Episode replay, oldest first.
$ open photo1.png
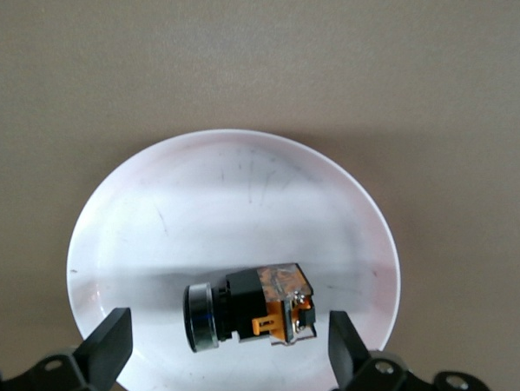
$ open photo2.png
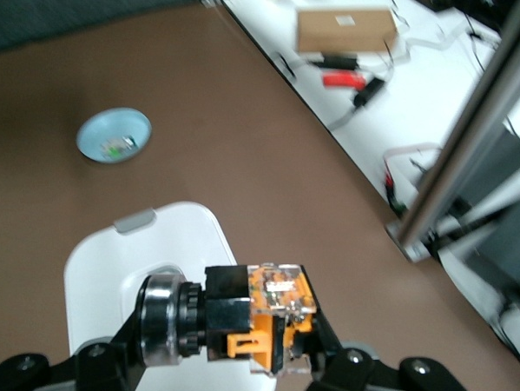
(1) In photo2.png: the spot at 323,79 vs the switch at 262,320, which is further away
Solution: I'd go with the spot at 323,79.
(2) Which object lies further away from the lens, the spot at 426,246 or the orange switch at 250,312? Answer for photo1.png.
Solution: The spot at 426,246 sits farther back.
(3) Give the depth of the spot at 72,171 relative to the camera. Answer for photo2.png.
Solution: The camera is 81.8 centimeters from the spot at 72,171.
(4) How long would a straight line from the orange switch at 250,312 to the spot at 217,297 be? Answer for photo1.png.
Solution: ~1.9 centimeters
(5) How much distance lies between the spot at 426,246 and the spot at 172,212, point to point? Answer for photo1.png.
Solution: Best guess: 15.0 centimeters.
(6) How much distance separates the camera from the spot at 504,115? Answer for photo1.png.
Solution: About 17.8 centimeters.
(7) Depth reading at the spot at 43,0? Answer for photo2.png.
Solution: Somewhere near 114.2 centimeters.
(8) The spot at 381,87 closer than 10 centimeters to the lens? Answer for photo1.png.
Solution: No.
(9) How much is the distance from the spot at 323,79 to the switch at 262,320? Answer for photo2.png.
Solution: It comes to 97.2 centimeters.
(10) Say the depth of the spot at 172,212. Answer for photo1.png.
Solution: It's roughly 19.2 centimeters from the lens.
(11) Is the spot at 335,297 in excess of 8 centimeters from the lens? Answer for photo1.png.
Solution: Yes.
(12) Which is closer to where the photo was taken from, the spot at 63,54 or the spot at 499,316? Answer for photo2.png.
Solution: That's the spot at 499,316.
